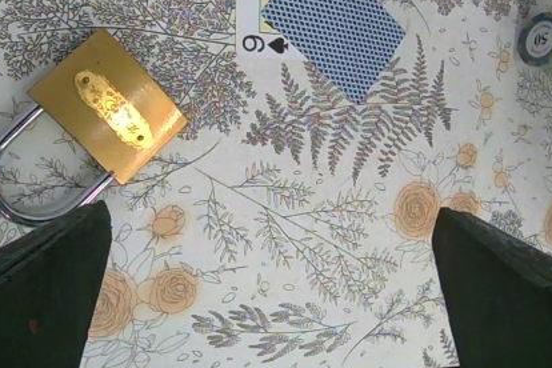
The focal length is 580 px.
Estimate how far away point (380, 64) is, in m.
0.377
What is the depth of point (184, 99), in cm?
32.2
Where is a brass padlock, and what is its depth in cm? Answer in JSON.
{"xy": [107, 107], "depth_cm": 28.7}
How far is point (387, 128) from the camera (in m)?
0.382
